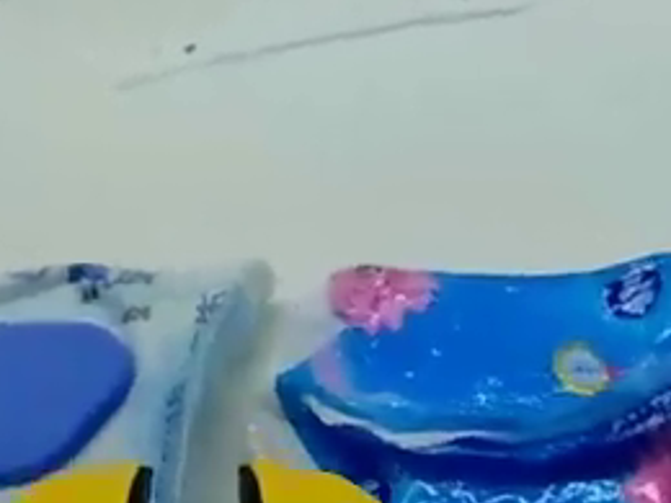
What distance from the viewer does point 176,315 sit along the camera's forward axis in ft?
0.644

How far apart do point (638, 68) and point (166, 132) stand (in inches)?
10.94

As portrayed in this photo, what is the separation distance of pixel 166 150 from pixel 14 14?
0.584 meters

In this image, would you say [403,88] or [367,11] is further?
[367,11]

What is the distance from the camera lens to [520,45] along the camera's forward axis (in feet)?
0.954

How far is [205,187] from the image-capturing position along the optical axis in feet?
0.866

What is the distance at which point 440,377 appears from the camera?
16.2 cm

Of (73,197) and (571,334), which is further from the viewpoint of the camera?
(73,197)

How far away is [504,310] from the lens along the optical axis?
0.178m

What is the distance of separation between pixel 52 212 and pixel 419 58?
0.230 m

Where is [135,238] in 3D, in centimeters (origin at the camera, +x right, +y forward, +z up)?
(-9.5, 24.9, 0.6)

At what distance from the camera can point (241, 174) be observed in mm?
265

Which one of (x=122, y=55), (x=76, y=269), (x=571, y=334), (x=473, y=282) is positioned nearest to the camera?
(x=571, y=334)

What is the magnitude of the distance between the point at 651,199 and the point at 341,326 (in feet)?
0.456

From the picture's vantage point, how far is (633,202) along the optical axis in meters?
0.202

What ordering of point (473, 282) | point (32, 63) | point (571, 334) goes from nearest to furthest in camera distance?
point (571, 334)
point (473, 282)
point (32, 63)

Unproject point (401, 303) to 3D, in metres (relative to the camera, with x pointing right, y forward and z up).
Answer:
(0.023, 0.185, -0.017)

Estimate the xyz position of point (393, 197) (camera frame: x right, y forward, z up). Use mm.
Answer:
(25, 233, 22)

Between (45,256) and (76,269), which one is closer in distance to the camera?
(76,269)

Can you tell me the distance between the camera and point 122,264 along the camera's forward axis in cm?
23.9

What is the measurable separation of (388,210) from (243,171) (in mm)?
80

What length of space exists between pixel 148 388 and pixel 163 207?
110 millimetres

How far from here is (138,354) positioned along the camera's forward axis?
0.187 metres
